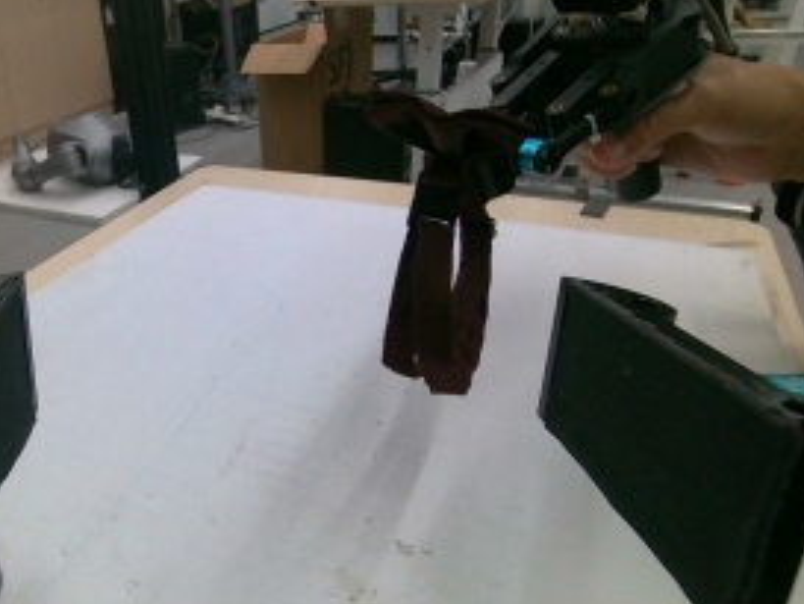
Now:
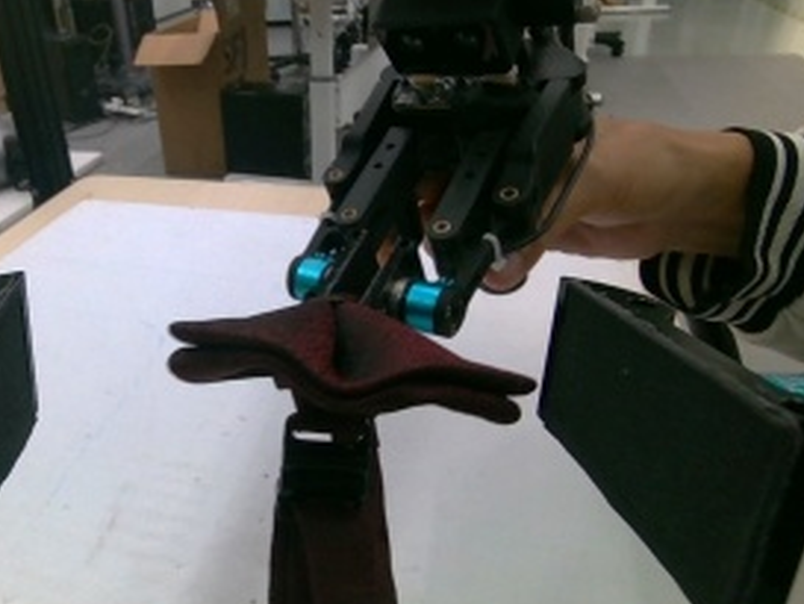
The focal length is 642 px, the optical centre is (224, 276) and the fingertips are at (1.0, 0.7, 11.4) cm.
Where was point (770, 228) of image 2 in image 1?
out of view
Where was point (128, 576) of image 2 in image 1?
[255, 488]
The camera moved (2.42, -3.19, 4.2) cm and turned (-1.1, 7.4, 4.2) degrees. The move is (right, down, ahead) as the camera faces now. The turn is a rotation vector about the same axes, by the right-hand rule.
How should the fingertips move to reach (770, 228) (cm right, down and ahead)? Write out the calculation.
In image 1: out of view, so can't triangulate
Estimated depth ≈ 24.8 cm
Right of the camera ≈ 21.4 cm
Down from the camera ≈ -1.9 cm
Offset = (right, down, depth) - fingertips = (21.4, -1.9, 24.8) - (1.0, 0.7, 11.4) = (20.4, -2.6, 13.4) cm
Would closing now pinch that exact spot? no
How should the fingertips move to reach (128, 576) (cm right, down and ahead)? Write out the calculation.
In image 1: (255, 488)
Lens distortion: small
With the camera's turn undone = (255, 488) rotated by (1.1, -7.4, -4.2) degrees = (187, 475)
Shift in y = 475 - 576 = -101 px
Pixels from centre = 475 - 276 = 199 px
Depth = (focal length * move down - pixels from centre * move ahead) / shift = (642 * (-3.19) - 199 * 4.2) / (-101) = (-2047.98 - 835.8) / (-101) = -2883.78 / (-101) = 28.6 cm
Right of the camera = (x - centre x) * depth / focal length = (128 - 224) * 28.6 / 642 = -4.3 cm
Down from the camera = (y - centre y) * depth / focal length = (576 - 276) * 28.6 / 642 = 13.4 cm
Offset = (right, down, depth) - fingertips = (-4.3, 13.4, 28.6) - (1.0, 0.7, 11.4) = (-5.3, 12.7, 17.2) cm
Would closing now pinch that exact spot? no
